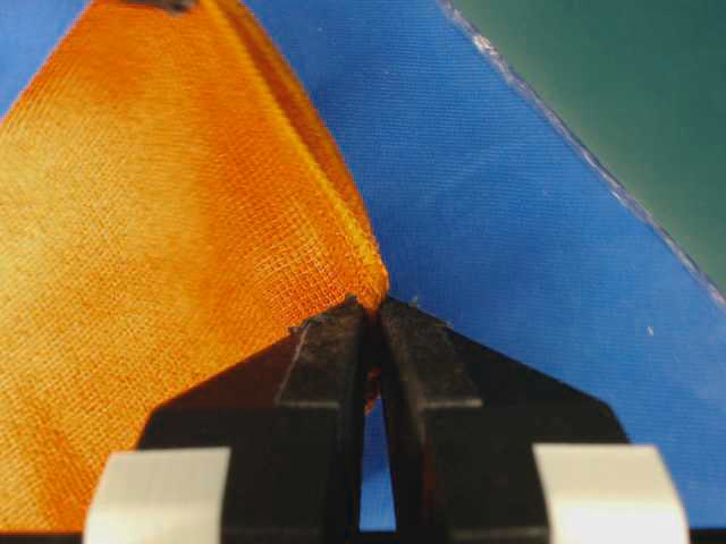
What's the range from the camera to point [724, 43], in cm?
18.2 cm
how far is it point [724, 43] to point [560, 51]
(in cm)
3.9 cm
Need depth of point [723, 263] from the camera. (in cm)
18.0 cm
